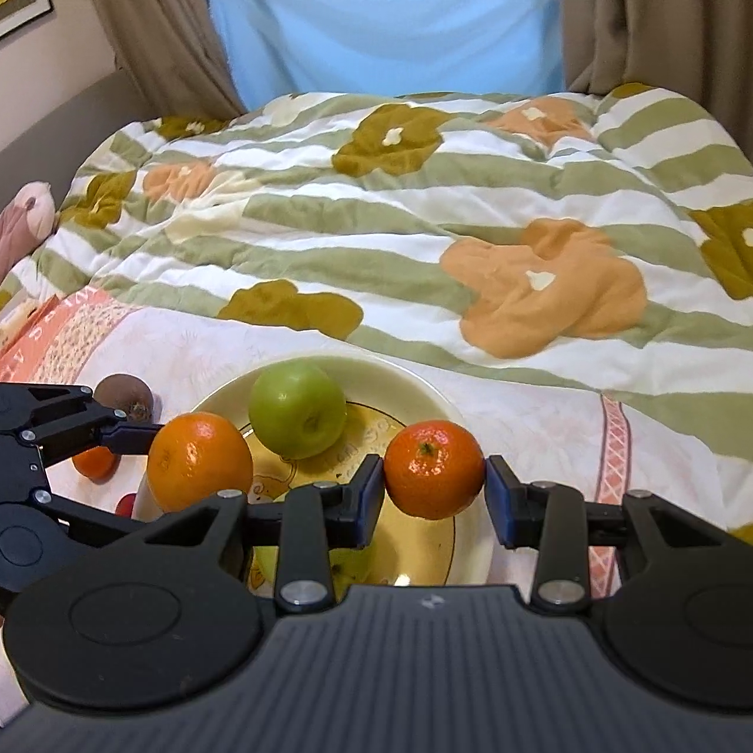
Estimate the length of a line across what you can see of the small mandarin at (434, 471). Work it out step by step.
Real size ≈ 3.2 cm
Endpoints: (434, 419), (434, 520)
Size in the image = 520 - 419 = 101 px
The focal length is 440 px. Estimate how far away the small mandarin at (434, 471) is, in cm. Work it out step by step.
Distance = focal length × real size / size in the image = 440 × 3.2 / 101 = 13.9 cm
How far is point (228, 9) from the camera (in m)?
1.04
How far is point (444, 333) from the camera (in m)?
0.54
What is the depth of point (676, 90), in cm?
78.4
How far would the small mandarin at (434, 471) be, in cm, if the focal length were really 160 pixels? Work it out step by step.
Distance = focal length × real size / size in the image = 160 × 3.2 / 101 = 5.1 cm
